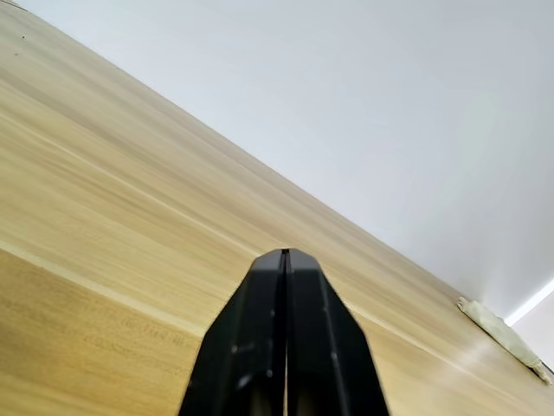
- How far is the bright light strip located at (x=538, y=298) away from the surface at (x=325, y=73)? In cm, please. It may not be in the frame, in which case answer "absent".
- I'd say 90.5 cm.
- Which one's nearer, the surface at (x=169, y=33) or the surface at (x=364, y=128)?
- The surface at (x=169, y=33) is closer to the camera.
